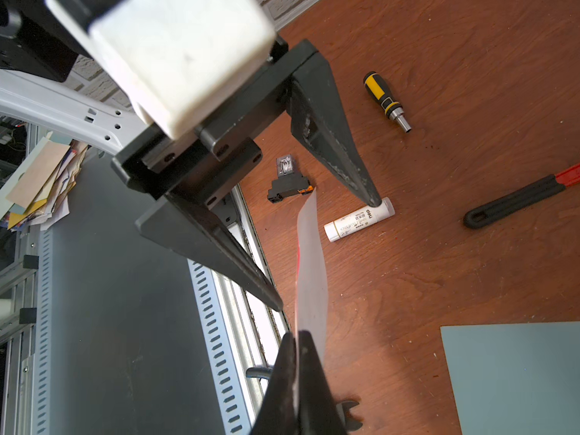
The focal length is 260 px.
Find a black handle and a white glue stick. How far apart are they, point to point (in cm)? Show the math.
Black handle: pixel (545, 187), depth ≈ 30.6 cm
White glue stick: pixel (340, 230), depth ≈ 36.5 cm
Gap across the image ≈ 24.0 cm
Depth gap = 36.5 - 30.6 = 5.9 cm
Straight-line distance = √(gap across the image² + depth gap²) = √(24.0² + 5.9²) = 24.7 cm
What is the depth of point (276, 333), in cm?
38.0
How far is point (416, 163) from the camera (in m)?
0.38
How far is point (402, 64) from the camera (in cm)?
44.1
